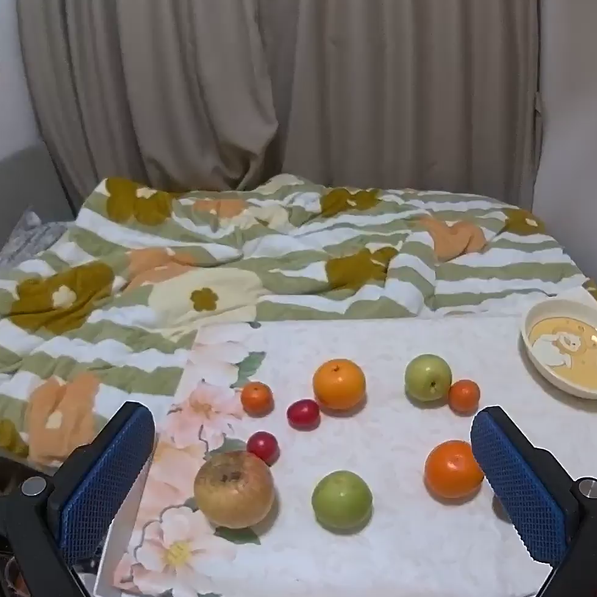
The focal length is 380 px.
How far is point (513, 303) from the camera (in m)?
0.774
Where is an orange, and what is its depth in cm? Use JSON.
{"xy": [454, 474], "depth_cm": 29.5}
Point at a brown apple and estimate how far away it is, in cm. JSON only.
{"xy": [233, 485], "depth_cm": 27.7}
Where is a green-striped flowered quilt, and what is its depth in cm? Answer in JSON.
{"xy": [95, 323], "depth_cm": 83.2}
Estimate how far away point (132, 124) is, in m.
1.300
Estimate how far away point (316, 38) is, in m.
1.187
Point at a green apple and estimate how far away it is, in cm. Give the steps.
Position in the image: (427, 372)
Edge pixels: (428, 354), (428, 402)
Span in the image = 402 − 354 = 48 px
Real span ≈ 5.3 cm
Depth = focal length × real span / span in the image = 380 × 5.3 / 48 = 42.0 cm
